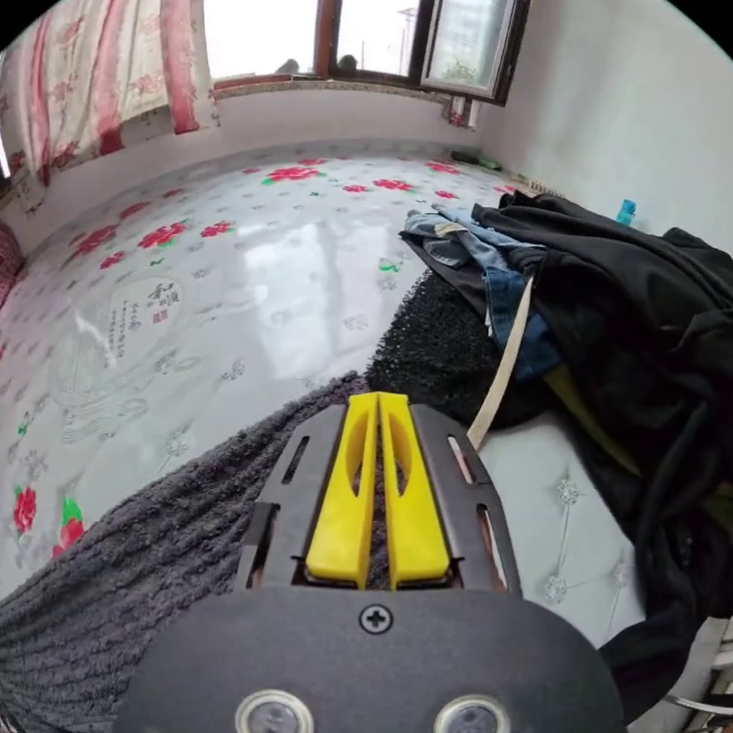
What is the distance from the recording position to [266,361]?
366 millimetres

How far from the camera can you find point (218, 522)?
218 millimetres

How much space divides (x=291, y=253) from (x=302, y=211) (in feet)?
0.759

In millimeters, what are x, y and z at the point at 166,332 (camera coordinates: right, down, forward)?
(-328, -66, 396)

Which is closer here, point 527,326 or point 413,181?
point 527,326

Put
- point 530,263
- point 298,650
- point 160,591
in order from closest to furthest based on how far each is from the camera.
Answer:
point 298,650, point 160,591, point 530,263

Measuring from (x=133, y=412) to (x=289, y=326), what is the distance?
0.258 metres

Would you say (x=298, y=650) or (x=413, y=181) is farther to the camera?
(x=413, y=181)

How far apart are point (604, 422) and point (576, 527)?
0.453 feet

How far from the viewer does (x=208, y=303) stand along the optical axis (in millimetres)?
438

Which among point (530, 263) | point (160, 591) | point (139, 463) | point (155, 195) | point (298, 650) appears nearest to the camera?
point (298, 650)

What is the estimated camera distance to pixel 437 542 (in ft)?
0.193

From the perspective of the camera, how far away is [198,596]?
0.168 meters

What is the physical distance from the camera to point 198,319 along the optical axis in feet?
1.358

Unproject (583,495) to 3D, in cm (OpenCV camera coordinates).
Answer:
(28.0, 15.5, 26.9)

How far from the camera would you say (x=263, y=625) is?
36 mm

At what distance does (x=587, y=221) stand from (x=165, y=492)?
70.4cm

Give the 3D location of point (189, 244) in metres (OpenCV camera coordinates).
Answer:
(-0.424, -0.308, 0.575)

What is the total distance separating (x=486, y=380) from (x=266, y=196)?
2.693 ft

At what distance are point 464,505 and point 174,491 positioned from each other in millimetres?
289

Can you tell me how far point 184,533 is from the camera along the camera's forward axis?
8.09 inches

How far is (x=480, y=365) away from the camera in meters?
0.360

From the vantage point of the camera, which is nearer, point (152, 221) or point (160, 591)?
point (160, 591)
